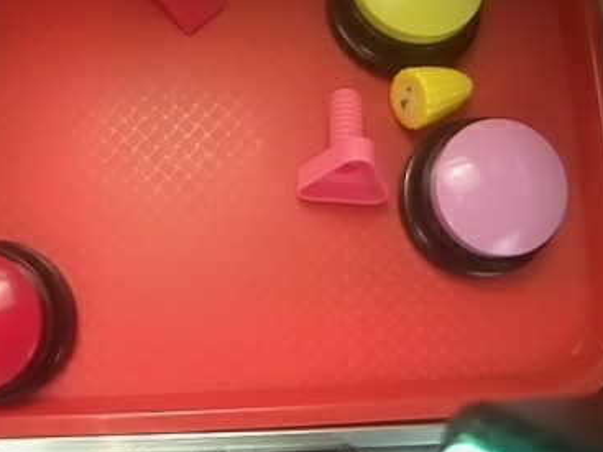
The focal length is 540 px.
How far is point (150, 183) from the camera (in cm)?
30.3
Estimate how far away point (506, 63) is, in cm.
31.1
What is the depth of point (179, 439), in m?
0.294
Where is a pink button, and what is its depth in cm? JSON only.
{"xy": [497, 181], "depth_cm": 26.7}
